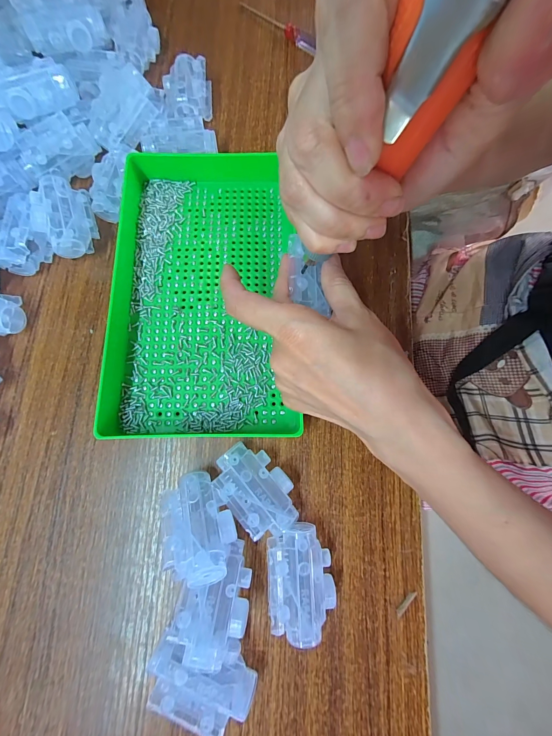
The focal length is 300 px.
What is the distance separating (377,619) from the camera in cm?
22.1

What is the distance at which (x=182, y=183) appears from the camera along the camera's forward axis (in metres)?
0.29

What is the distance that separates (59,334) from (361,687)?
0.36 meters

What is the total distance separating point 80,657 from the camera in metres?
0.22

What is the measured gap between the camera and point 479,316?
0.33m

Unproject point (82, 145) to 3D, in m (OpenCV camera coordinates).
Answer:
(-0.177, -0.204, 0.278)

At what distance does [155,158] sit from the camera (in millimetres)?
268

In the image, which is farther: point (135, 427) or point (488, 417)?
point (488, 417)

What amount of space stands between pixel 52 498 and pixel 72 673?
11.9 cm

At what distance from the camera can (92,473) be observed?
0.24 meters

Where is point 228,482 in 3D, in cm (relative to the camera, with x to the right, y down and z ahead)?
(-3.4, 8.3, 22.0)

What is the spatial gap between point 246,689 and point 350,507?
13.2 cm

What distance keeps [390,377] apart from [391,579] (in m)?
0.17

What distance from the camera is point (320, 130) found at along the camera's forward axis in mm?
111

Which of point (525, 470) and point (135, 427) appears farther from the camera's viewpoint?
point (525, 470)

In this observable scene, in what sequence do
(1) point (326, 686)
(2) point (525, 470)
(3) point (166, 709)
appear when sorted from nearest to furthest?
(3) point (166, 709) → (1) point (326, 686) → (2) point (525, 470)

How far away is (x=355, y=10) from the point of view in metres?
0.09

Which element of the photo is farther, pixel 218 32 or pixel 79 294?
pixel 218 32

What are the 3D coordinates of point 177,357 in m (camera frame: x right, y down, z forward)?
(-0.082, -0.009, 0.253)

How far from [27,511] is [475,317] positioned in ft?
1.48

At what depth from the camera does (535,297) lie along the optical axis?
293 millimetres

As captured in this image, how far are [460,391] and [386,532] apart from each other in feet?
0.62

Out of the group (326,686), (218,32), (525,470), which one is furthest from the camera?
(218,32)
